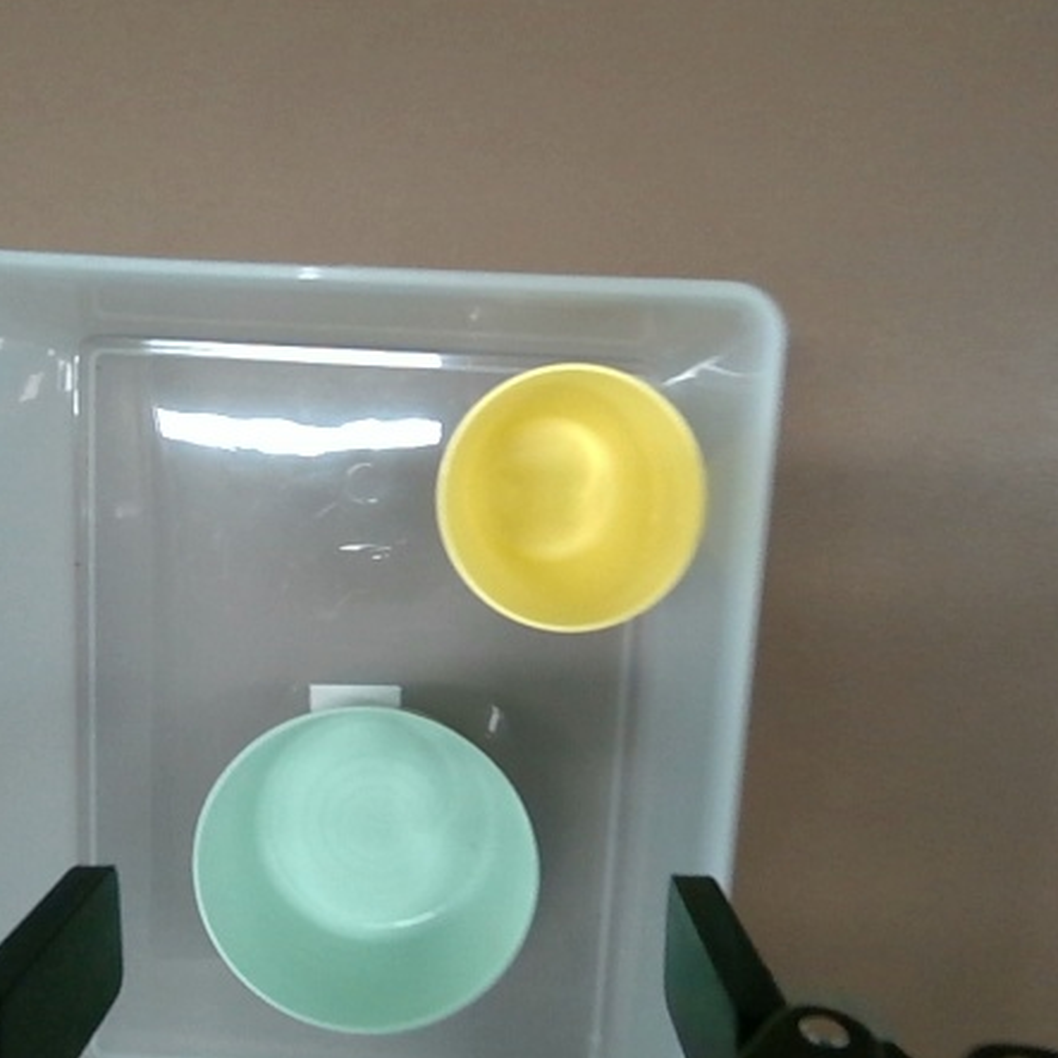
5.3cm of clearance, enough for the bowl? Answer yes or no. No.
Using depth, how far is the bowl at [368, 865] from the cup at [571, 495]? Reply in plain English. Close to 16.6cm.
